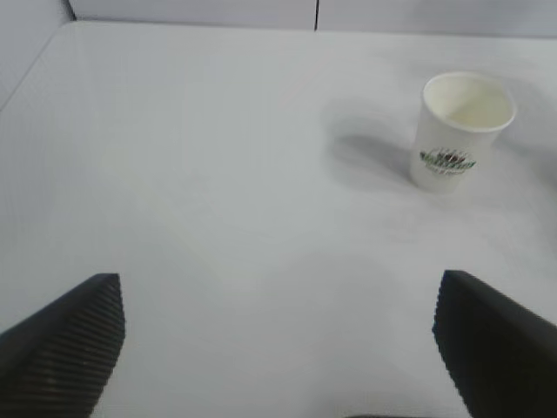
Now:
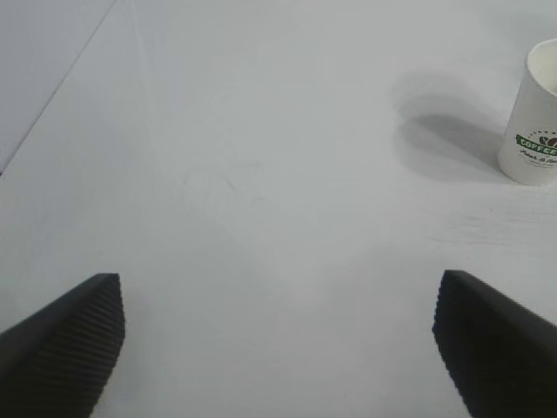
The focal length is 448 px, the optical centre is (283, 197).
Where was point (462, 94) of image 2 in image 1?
[380, 116]
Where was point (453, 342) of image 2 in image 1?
on the gripper
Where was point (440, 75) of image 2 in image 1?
[362, 99]
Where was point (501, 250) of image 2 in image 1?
[413, 250]
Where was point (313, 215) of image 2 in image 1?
[253, 226]
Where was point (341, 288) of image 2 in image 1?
[278, 289]
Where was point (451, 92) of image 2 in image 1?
[371, 115]
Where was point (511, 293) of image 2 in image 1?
[420, 285]
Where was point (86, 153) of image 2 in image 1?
[35, 175]
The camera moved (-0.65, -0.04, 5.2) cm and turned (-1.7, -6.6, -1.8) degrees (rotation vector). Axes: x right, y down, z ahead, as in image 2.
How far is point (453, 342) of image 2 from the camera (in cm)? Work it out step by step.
Same point in image 1: it moves with the camera, so can't triangulate
Depth by eye ≈ 11.4 cm
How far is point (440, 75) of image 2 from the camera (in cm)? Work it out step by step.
Same point in image 1: (362, 99)
Lens distortion: small
Without the rotation = (362, 99) rotated by (1.7, 6.6, 1.8) degrees = (421, 85)
Disparity in x = 421 - 440 = -19 px
Pixels from centre = 421 - 283 = 138 px
Depth = (focal length × move right - pixels from centre × move ahead) / disparity = (448 × (-0.65) - 138 × 5.2) / (-19) = (-291.2 - 717.6) / (-19) = -1008.8 / (-19) = 53.1 cm
